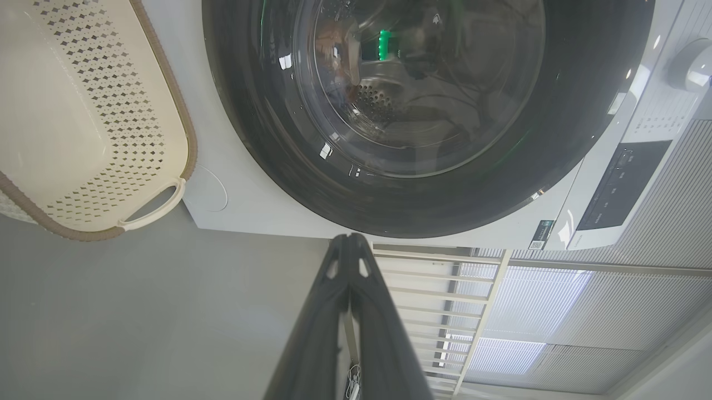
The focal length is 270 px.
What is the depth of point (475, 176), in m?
0.362
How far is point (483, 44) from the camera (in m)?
0.316
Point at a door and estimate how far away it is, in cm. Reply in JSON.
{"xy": [267, 144], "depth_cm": 35.8}
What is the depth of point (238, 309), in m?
0.720
